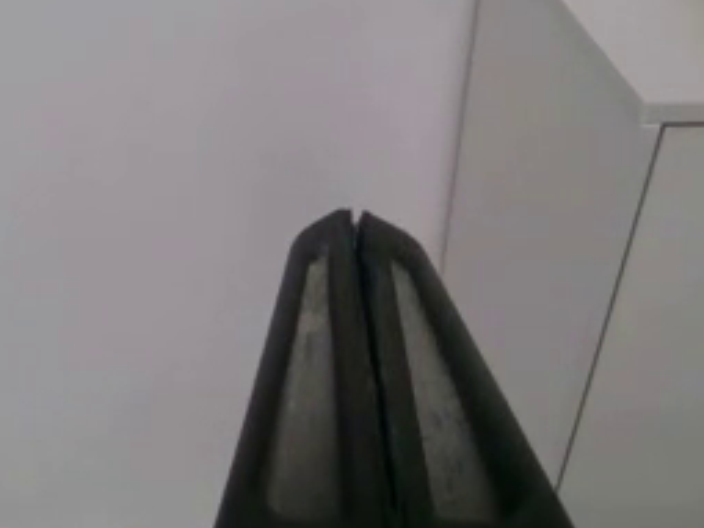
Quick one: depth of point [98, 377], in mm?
791 mm.
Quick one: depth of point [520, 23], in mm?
534 mm.
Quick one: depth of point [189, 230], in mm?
711 mm.
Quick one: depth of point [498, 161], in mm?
588 mm.
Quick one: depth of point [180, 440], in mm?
853 mm.
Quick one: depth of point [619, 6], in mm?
455 mm.
